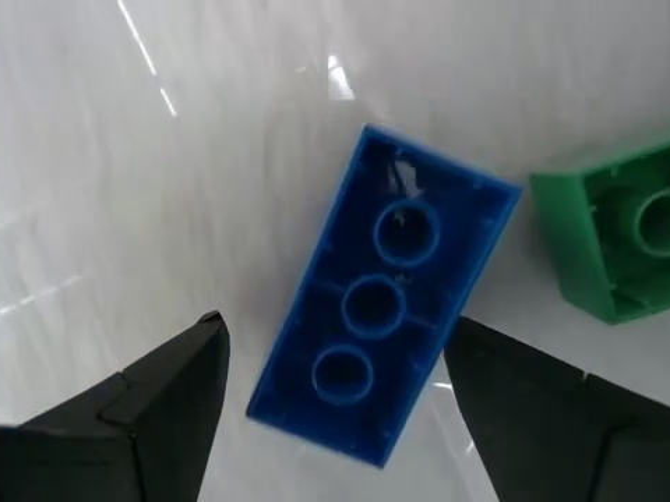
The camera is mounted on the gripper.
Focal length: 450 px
Q: If the green studded plastic brick at (639, 215) is nudged a bit to the left in the camera view, does the horizontal gap between it and the blue block at (423, 209) shrink?
A: yes
Q: If I nudge the green studded plastic brick at (639, 215) horizontally to decrease its separation from the gripper, does it move left or right?
A: left
